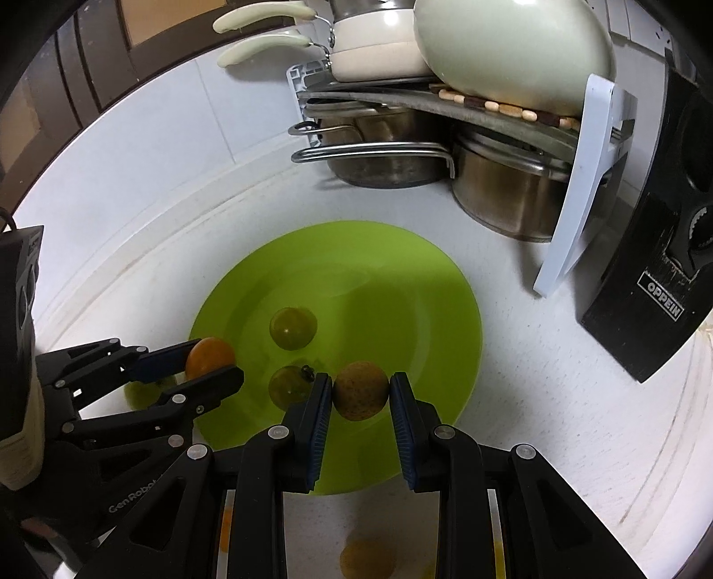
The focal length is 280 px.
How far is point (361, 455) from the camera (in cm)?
13.1
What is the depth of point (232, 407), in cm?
16.1
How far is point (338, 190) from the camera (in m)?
0.328
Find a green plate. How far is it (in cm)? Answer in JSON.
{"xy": [424, 285], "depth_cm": 19.5}
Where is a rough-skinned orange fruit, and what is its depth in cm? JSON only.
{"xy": [361, 391], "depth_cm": 11.1}
